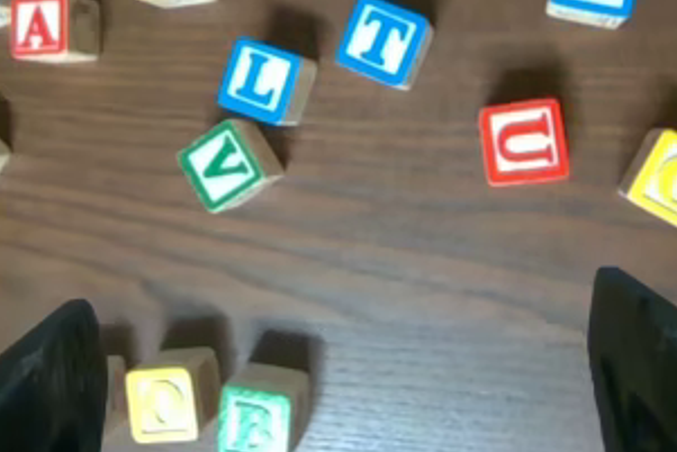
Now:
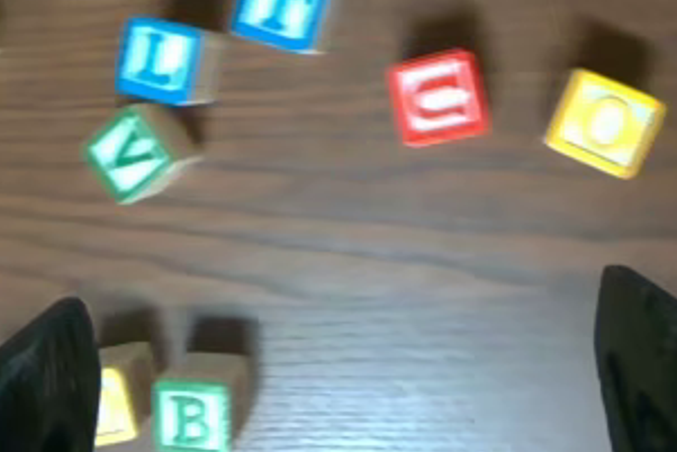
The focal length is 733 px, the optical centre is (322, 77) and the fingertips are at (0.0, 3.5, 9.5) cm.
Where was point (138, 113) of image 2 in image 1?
[234, 128]
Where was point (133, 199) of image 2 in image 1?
[221, 208]
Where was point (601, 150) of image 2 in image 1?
[676, 206]
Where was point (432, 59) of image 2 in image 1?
[523, 104]
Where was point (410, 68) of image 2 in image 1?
[500, 111]
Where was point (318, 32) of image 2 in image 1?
[411, 69]
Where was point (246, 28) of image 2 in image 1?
[346, 58]
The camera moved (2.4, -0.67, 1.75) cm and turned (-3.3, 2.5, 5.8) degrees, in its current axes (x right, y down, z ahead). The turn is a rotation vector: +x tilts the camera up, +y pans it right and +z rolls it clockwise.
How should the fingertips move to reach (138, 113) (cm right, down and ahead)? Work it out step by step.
In image 1: (234, 128)
Lens distortion: small
With the camera's turn undone = (234, 128) rotated by (3.3, -2.5, -5.8) degrees = (205, 96)
Shift in x = 205 - 138 = 67 px
Pixels from centre = 205 - 322 = -117 px
Depth = (focal length * move right - pixels from centre * move ahead) / shift = (733 * 2.4 - (-117) * 1.75) / 67 = (1759.2 - (-204.75)) / 67 = 1963.95 / 67 = 29.3 cm
Right of the camera = (x - centre x) * depth / focal length = (138 - 322) * 29.3 / 733 = -7.4 cm
Down from the camera = (y - centre y) * depth / focal length = (113 - 77) * 29.3 / 733 = 1.4 cm
From the fingertips = (right, down, depth) - fingertips = (-7.4, 1.4, 29.3) - (0.0, 3.5, 9.5) = (-7.4, -2.1, 19.8) cm
Would closing now pinch that exact spot? no
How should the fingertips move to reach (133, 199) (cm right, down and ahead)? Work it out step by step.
In image 1: (221, 208)
Lens distortion: small
With the camera's turn undone = (221, 208) rotated by (3.3, -2.5, -5.8) degrees = (201, 177)
Shift in x = 201 - 133 = 68 px
Pixels from centre = 201 - 322 = -121 px
Depth = (focal length * move right - pixels from centre * move ahead) / shift = (733 * 2.4 - (-121) * 1.75) / 68 = (1759.2 - (-211.75)) / 68 = 1970.95 / 68 = 29.0 cm
Right of the camera = (x - centre x) * depth / focal length = (133 - 322) * 29.0 / 733 = -7.5 cm
Down from the camera = (y - centre y) * depth / focal length = (199 - 77) * 29.0 / 733 = 4.8 cm
From the fingertips = (right, down, depth) - fingertips = (-7.5, 4.8, 29.0) - (0.0, 3.5, 9.5) = (-7.5, 1.3, 19.5) cm
Would closing now pinch that exact spot? no
